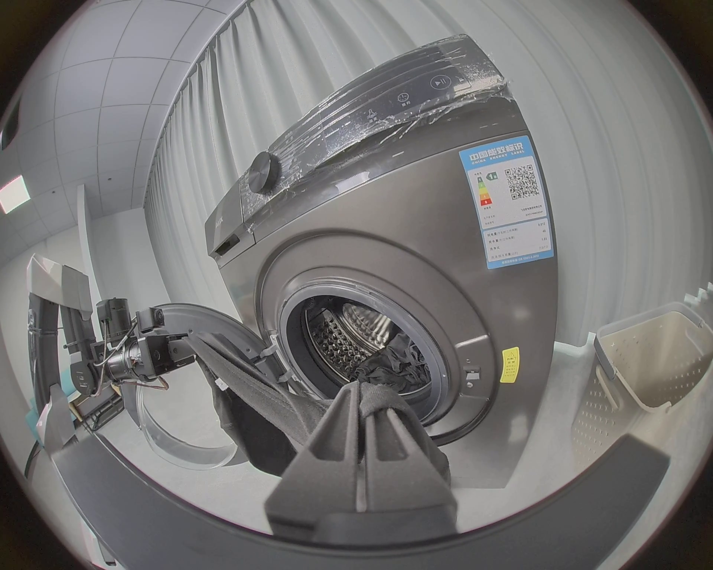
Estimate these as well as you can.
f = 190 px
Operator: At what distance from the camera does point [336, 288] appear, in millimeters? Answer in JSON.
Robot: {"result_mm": 260}
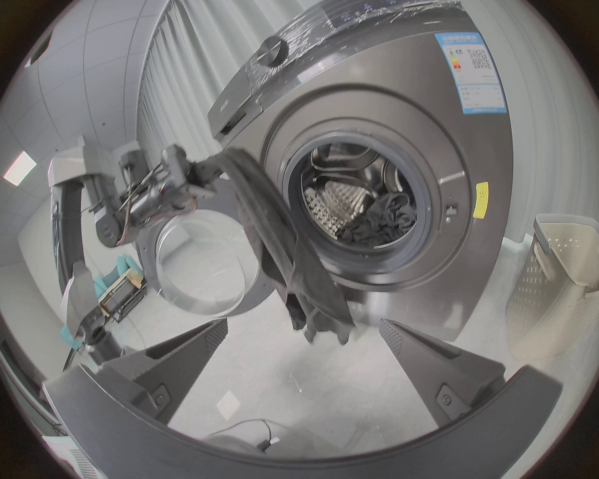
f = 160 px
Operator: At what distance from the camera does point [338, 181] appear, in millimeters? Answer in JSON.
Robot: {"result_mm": 607}
